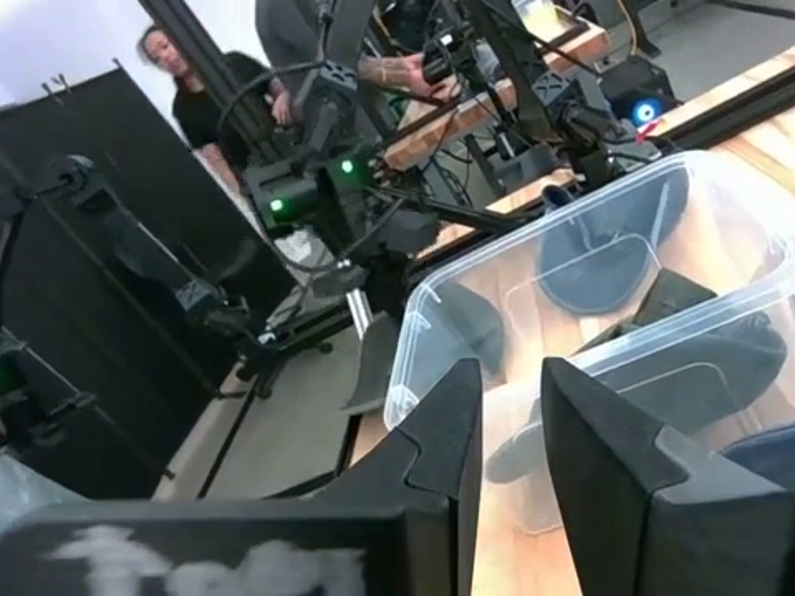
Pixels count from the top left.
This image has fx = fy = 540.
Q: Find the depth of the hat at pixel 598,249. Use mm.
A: 444 mm
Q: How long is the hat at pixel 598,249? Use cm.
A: 12.4 cm
